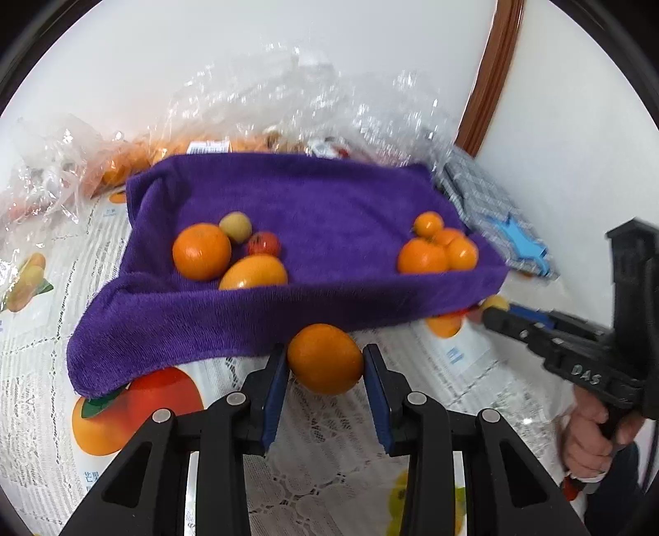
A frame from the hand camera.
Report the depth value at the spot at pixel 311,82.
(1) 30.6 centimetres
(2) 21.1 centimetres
(1)
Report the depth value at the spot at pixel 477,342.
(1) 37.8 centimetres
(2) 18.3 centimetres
(2)
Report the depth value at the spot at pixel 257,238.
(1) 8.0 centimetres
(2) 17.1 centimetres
(2)
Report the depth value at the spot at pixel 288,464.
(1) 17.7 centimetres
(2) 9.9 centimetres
(2)
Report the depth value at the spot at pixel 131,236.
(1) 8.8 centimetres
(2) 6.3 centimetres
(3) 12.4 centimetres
(3)
